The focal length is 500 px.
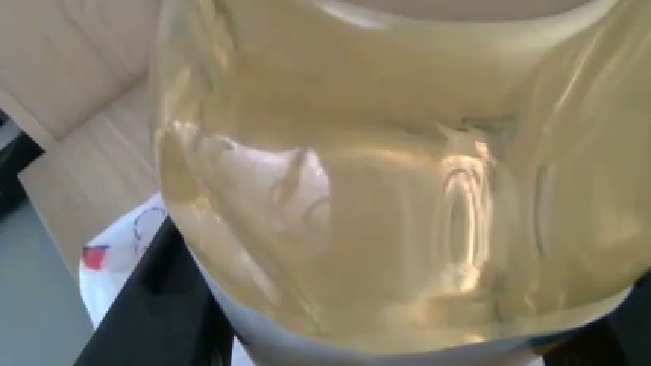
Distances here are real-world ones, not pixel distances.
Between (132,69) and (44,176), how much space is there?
0.616 feet

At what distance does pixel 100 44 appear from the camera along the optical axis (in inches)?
26.08

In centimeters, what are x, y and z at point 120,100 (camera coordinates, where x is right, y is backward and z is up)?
(-29.0, -70.3, 11.7)

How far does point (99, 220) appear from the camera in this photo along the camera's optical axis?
1.826 ft

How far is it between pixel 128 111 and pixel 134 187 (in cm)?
15.4

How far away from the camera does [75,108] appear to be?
2.250 ft

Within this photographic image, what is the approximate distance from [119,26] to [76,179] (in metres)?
0.214

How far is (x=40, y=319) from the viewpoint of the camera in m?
1.432

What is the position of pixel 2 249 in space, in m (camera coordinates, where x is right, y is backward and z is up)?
(-1.069, -1.653, -0.221)

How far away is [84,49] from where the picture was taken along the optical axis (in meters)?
0.653

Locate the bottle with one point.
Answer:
[452, 199]

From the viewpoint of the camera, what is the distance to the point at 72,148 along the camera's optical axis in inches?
26.04

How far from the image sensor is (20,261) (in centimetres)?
159.6

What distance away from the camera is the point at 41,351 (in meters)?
1.363
